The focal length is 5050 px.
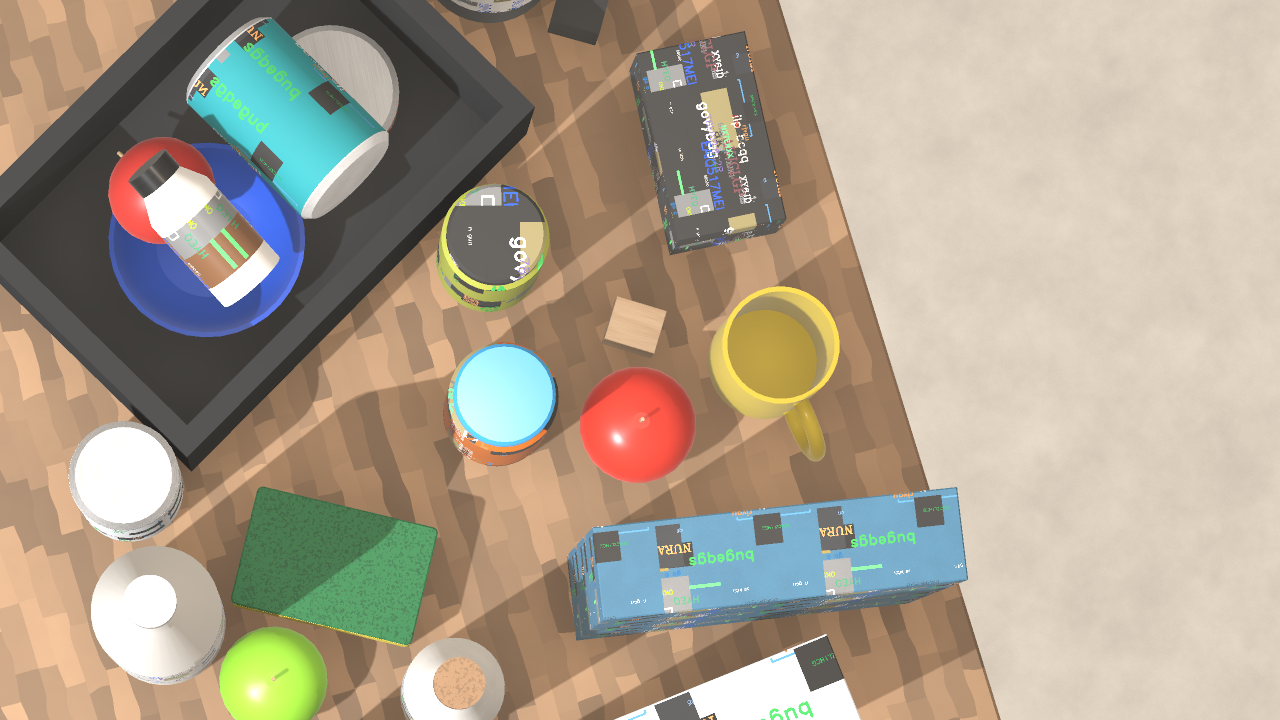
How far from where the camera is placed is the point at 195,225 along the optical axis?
3041 millimetres

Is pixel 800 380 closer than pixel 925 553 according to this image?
No

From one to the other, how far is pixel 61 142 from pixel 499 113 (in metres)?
0.27

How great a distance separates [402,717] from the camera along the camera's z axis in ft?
10.35

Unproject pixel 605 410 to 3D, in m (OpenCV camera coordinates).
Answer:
(-0.021, 0.031, 3.120)

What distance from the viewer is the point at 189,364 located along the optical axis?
3164 mm

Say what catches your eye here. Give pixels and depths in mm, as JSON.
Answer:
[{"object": "mug", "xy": [777, 360], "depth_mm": 3188}, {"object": "jar", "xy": [500, 404], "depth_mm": 3037}]

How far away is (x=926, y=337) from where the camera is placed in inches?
162.49

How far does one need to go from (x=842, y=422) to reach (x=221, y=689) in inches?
16.78

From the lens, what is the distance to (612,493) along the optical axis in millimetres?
3177

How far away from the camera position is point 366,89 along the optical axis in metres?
3.15

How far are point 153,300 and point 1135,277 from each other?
122.4 centimetres

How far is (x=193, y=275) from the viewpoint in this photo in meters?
3.17

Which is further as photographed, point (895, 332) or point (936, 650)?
point (895, 332)

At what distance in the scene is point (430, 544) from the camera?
3.12m

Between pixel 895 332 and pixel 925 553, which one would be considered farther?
pixel 895 332

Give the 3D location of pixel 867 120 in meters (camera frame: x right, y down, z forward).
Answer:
(0.186, -0.196, 4.141)

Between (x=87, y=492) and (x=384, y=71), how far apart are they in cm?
33.4
